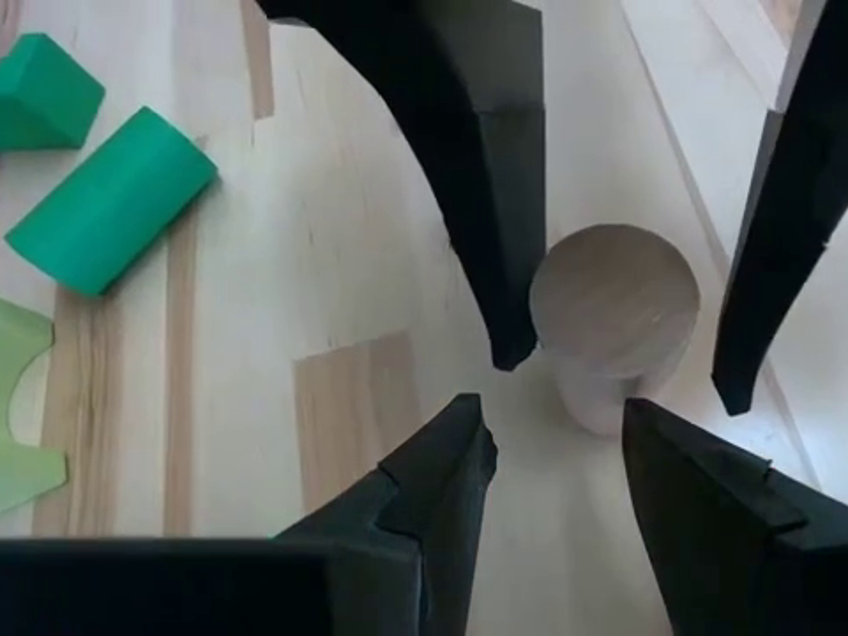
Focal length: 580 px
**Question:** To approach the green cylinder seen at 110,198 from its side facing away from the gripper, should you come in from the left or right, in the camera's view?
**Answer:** left

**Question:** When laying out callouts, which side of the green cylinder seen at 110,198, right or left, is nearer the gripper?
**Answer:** right

